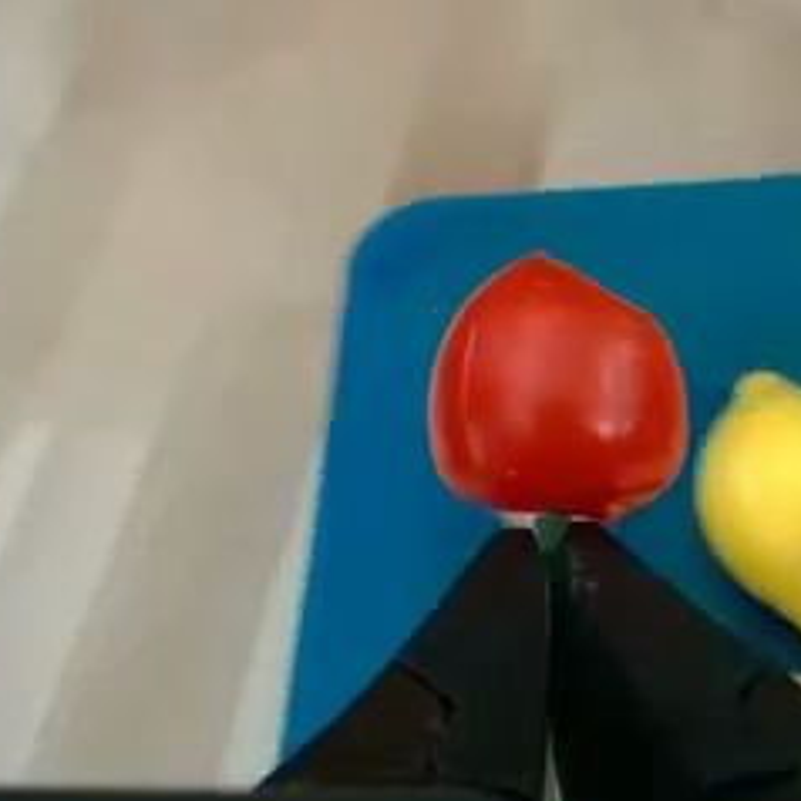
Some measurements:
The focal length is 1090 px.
<question>From the camera, how far is the yellow lemon at (792, 482) (metres)?</question>
<answer>~0.23 m</answer>
<question>Looking at the small red tomato, how wide is it (metres)?</question>
<answer>~0.02 m</answer>
<question>Guess how far the small red tomato is from the lens. [metres]</question>
<answer>~0.10 m</answer>
